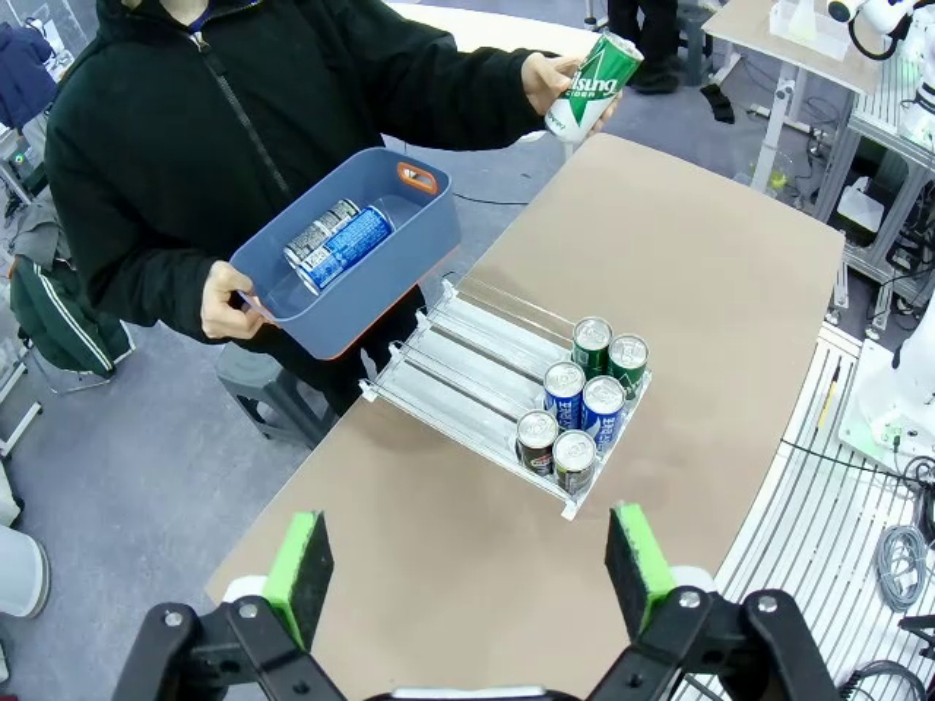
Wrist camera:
The blue can near (602,397) sits, compared with the grey stool near (254,378), to the right in the photo.
the blue can near (602,397) is the destination; in depth from the camera, the grey stool near (254,378) goes closer
